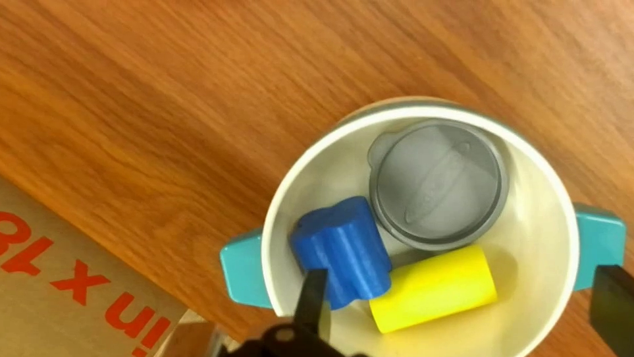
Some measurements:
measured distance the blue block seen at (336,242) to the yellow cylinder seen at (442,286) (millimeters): 56
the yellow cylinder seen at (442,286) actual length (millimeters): 60
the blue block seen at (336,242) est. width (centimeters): 4
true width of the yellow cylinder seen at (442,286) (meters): 0.03
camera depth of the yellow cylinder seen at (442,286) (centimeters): 23
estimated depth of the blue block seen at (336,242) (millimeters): 214
